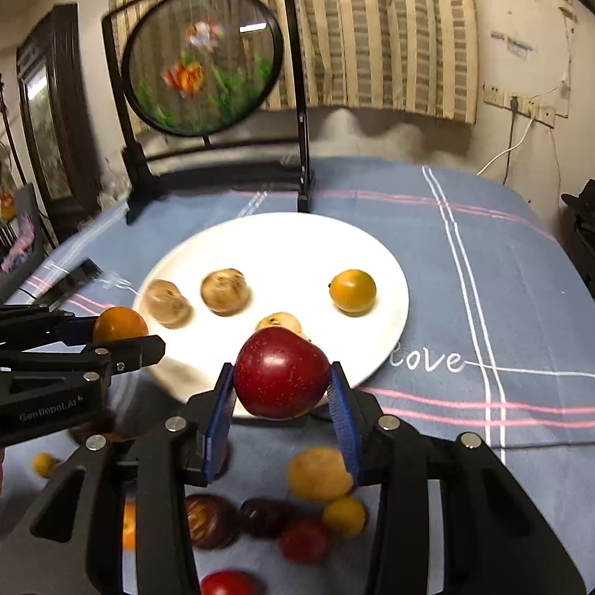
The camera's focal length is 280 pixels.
Tell me the width of the small red glossy fruit near 281,372 in the real world. (in cm)

3.6 cm

Estimate depth: the red tomato near 301,538. (in cm)

11.1 cm

At what distance from the camera does the small red glossy fruit near 281,372 appear (cm)?

9.7 cm

Seen from the camera, which is farther off, the yellow-orange round fruit near 118,323 or the white round ceramic plate?

the white round ceramic plate

